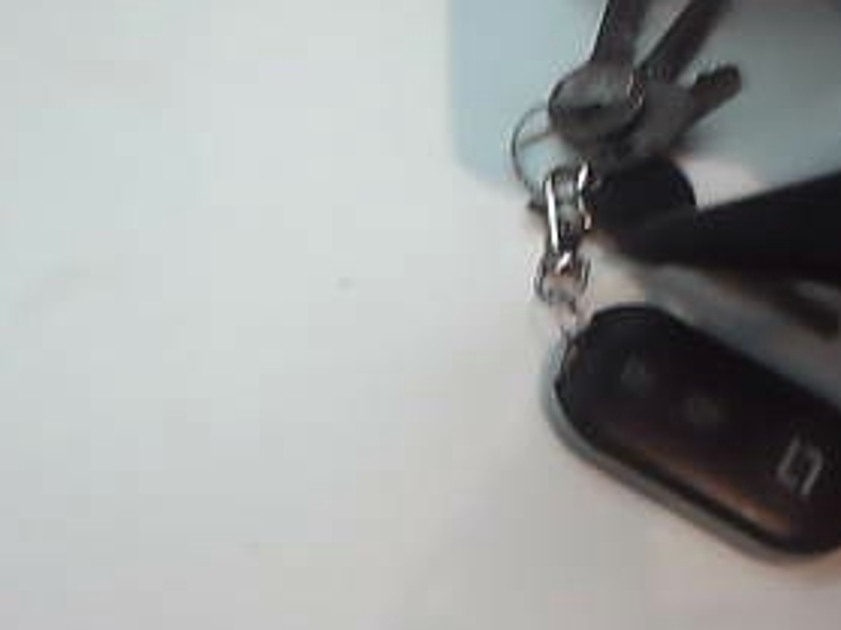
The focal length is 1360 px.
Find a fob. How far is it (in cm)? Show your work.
Pixel: (709, 432)
Edges: (676, 506), (757, 362)
Apparent size = sqrt((757 - 676)^2 + (506 - 362)^2) = 165 px
True size ≈ 3.4 cm
Distance = focal length * true size / apparent size = 1360 * 3.4 / 165 = 28.0 cm
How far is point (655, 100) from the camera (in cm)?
30.9
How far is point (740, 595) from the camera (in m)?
0.27
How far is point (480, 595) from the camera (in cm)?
26.5
